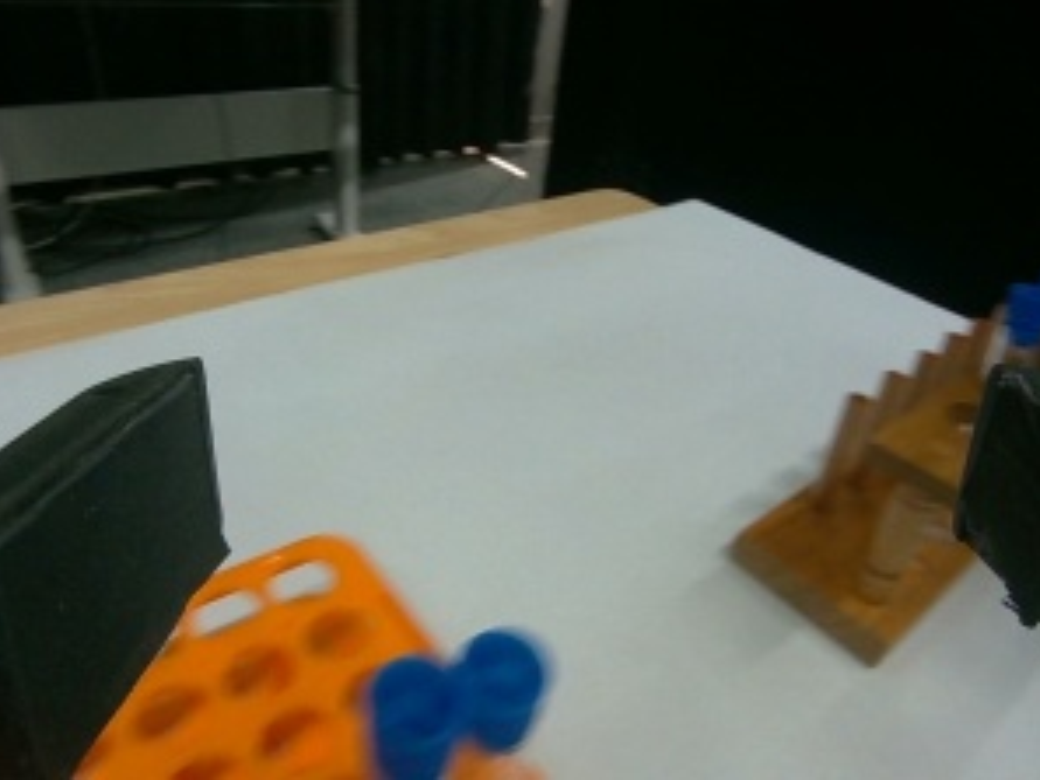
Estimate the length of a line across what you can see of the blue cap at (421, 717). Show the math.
Actual size ≈ 1.4 cm
Edge pixels: (372, 717), (463, 717)
Apparent size = 463 - 372 = 91 px
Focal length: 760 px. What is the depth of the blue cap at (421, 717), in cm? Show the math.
Depth = focal length × actual size / apparent size = 760 × 1.4 / 91 = 11.7 cm
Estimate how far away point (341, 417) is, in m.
0.371
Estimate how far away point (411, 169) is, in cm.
250.7
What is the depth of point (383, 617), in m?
0.217
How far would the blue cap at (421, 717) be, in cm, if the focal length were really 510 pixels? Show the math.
Depth = focal length × actual size / apparent size = 510 × 1.4 / 91 = 7.8 cm
